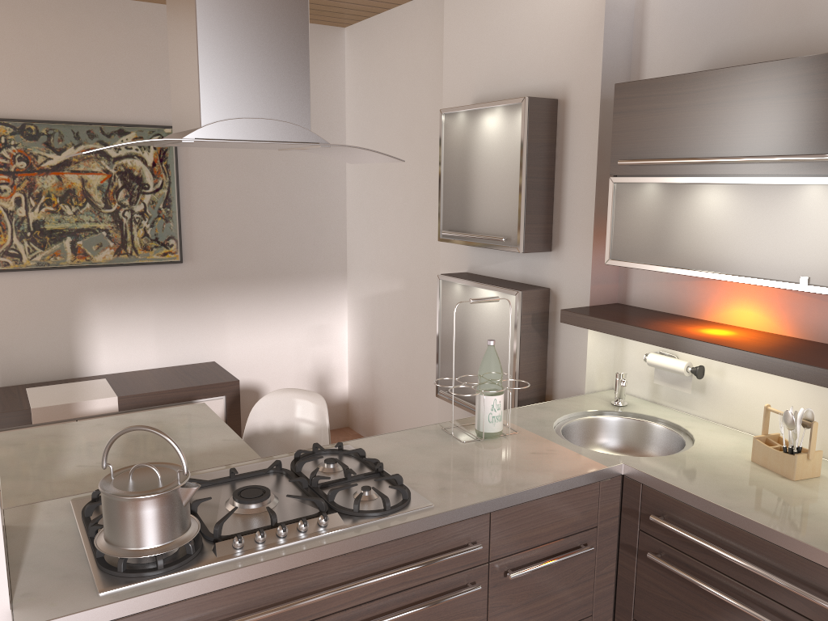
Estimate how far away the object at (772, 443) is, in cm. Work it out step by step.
Endpoints: (753, 437), (821, 463)
Actual size ≈ 21.2 cm
Apparent size = √((821 - 753)² + (463 - 437)²) = 73 px
Focal length ≈ 720 px
Depth = focal length × actual size / apparent size = 720 × 21.2 / 73 = 209.1 cm
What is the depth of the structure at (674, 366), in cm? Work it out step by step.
Endpoints: (644, 356), (704, 372)
Actual size ≈ 22.3 cm
Apparent size = √((704 - 644)² + (372 - 356)²) = 62 px
Depth = focal length × actual size / apparent size = 720 × 22.3 / 62 = 259.0 cm
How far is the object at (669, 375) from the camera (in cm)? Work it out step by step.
Endpoints: (646, 362), (692, 375)
Actual size ≈ 17.1 cm
Apparent size = √((692 - 646)² + (375 - 362)²) = 48 px
Depth = focal length × actual size / apparent size = 720 × 17.1 / 48 = 256.5 cm
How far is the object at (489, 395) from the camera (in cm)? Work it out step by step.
Endpoints: (491, 339), (489, 437)
Actual size ≈ 31.9 cm
Apparent size = √((491 - 489)² + (437 - 339)²) = 98 px
Depth = focal length × actual size / apparent size = 720 × 31.9 / 98 = 234.4 cm
